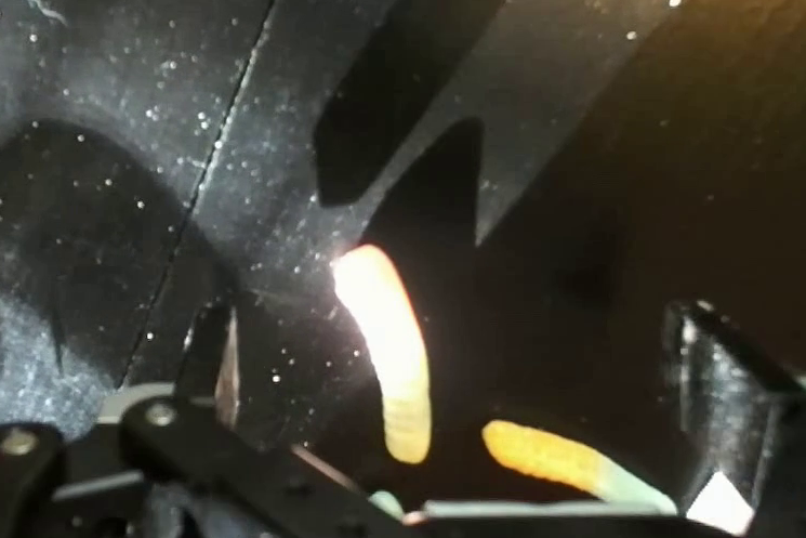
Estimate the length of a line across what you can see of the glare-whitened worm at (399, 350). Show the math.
True span ≈ 1.2 cm
Opposite edges: (371, 360), (424, 343)
Span in pixels = √((424 - 371)² + (360 - 343)²) = 56 px
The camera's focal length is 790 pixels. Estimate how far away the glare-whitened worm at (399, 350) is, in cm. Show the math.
Depth = focal length · true span / span in pixels = 790 · 1.2 / 56 = 16.9 cm
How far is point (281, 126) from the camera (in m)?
0.156
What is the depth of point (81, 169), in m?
0.157
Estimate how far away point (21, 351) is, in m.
0.171
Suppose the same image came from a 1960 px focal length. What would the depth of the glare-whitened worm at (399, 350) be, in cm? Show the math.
Depth = focal length · true span / span in pixels = 1960 · 1.2 / 56 = 42.0 cm
